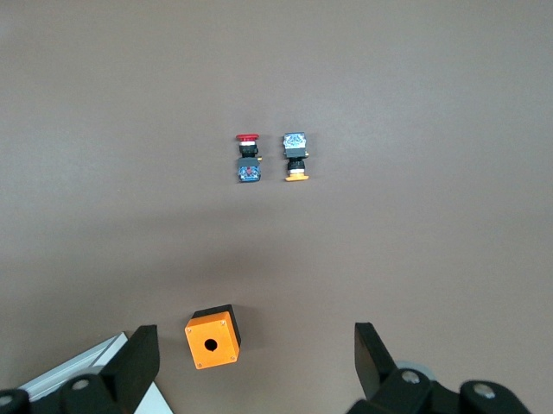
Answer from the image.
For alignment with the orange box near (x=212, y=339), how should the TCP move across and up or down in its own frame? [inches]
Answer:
left by 3.8 in; down by 8.1 in
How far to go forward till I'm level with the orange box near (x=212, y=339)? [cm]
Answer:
37.6 cm
